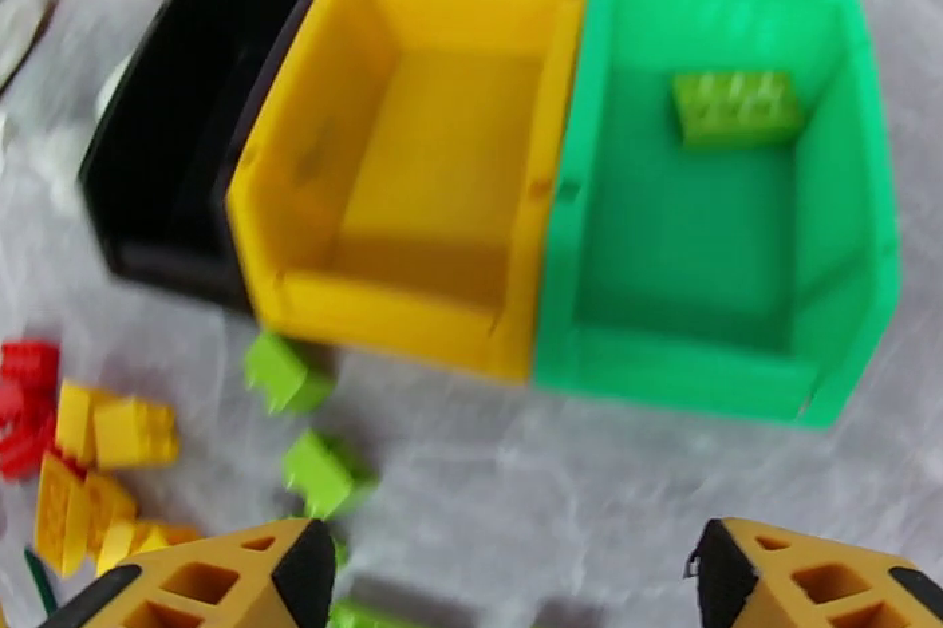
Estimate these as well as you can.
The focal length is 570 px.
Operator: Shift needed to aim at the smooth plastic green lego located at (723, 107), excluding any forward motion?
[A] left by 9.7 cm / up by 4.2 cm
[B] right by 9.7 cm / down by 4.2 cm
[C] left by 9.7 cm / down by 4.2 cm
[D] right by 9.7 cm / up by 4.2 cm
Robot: D
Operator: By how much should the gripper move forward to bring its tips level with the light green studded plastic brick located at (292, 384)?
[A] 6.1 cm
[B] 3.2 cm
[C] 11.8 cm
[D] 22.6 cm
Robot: C
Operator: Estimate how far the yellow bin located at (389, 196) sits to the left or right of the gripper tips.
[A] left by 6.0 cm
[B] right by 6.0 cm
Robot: A
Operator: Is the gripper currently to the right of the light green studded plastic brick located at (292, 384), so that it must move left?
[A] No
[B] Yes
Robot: B
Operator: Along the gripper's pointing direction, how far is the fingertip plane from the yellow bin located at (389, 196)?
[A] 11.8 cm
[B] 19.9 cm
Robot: B
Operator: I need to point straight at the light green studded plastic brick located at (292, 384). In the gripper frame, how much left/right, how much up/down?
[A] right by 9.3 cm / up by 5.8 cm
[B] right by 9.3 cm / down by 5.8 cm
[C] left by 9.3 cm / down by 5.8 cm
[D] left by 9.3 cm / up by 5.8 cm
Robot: C
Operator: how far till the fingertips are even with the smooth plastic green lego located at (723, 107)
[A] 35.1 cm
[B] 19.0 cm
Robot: B
